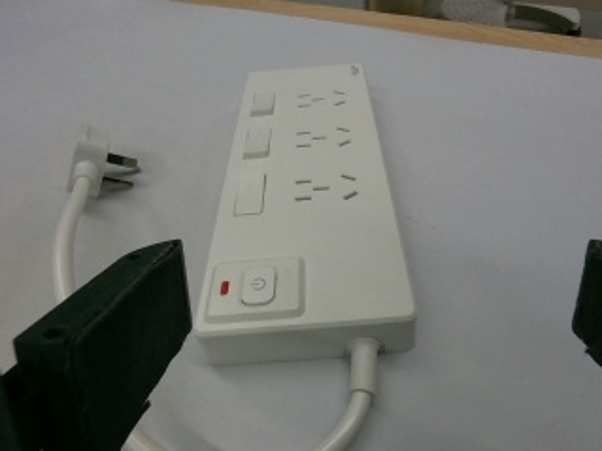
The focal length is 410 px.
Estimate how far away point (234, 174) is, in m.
0.216
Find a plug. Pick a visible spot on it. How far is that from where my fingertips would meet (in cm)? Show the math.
Where the fingertips would meet: pixel (374, 257), depth ≈ 11.2 cm
Plug: pixel (95, 157), depth ≈ 22.4 cm
Forward = object depth − fingertip depth = 22.4 − 11.2 = 11.2 cm
Right of the fingertips ≈ -14.5 cm
Down from the fingertips ≈ -4.7 cm
Distance = √(forward² + right² + down²) = √(11.2² + (-14.5)² + (-4.7)²) = 18.9 cm
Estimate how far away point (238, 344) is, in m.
0.159
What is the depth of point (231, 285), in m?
0.164
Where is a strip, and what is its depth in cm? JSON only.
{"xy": [308, 206], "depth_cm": 19.7}
